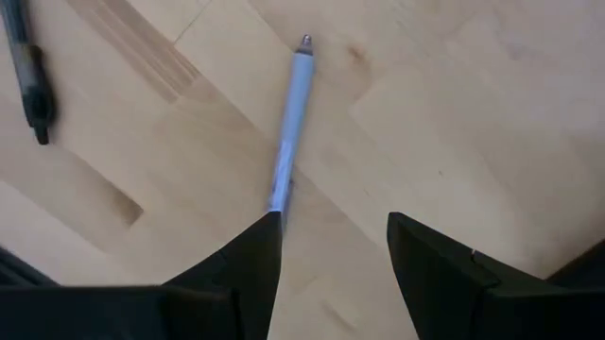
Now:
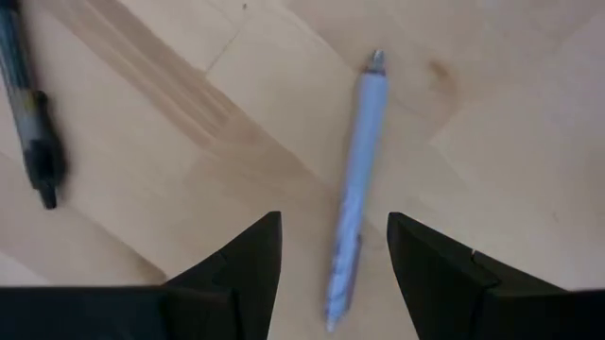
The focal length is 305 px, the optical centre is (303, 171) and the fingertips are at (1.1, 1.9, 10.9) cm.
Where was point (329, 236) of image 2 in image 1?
[267, 178]
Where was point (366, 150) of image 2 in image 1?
[295, 112]
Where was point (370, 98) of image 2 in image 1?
[301, 73]
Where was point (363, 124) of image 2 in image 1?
[294, 91]
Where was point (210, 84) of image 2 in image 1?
[178, 52]
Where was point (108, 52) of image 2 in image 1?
[94, 18]
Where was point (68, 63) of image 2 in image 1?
[60, 24]
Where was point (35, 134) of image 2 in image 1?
[31, 82]
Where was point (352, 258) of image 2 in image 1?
[284, 197]
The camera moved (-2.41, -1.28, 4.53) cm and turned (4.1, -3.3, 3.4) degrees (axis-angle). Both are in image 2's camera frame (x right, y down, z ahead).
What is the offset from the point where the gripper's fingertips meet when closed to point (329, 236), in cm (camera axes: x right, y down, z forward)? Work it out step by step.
In image 1: (267, 178)
Lens distortion: small
Without the rotation = (267, 178) rotated by (-4.1, 3.3, -3.4) degrees = (286, 201)
Parallax in x = 286 - 329 = -43 px
Pixels from centre = 286 - 303 = -17 px
Depth = (focal length × move right - pixels from centre × move ahead) / parallax = (305 × (-2.41) - (-17) × 4.53) / (-43) = (-735.05 - (-77.01)) / (-43) = -658.04 / (-43) = 15.3 cm
Right of the camera = (x - centre x) × depth / focal length = (329 - 303) × 15.3 / 305 = 1.3 cm
Down from the camera = (y - centre y) × depth / focal length = (236 - 171) × 15.3 / 305 = 3.3 cm
From the fingertips = (right, down, depth) - fingertips = (1.3, 3.3, 15.3) - (1.1, 1.9, 10.9) = (0.2, 1.4, 4.4) cm
Between the fingers? no
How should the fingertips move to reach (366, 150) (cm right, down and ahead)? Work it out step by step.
In image 1: (295, 112)
Lens distortion: small
Without the rotation = (295, 112) rotated by (-4.1, 3.3, -3.4) degrees = (310, 134)
Parallax in x = 310 - 366 = -56 px
Pixels from centre = 310 - 303 = 7 px
Depth = (focal length × move right - pixels from centre × move ahead) / parallax = (305 × (-2.41) - 7 × 4.53) / (-56) = (-735.05 - 31.71) / (-56) = -766.76 / (-56) = 13.7 cm
Right of the camera = (x - centre x) × depth / focal length = (366 - 303) × 13.7 / 305 = 2.8 cm
Down from the camera = (y - centre y) × depth / focal length = (150 - 171) × 13.7 / 305 = -0.9 cm
From the fingertips = (right, down, depth) - fingertips = (2.8, -0.9, 13.7) - (1.1, 1.9, 10.9) = (1.7, -2.8, 2.8) cm
Between the fingers? no
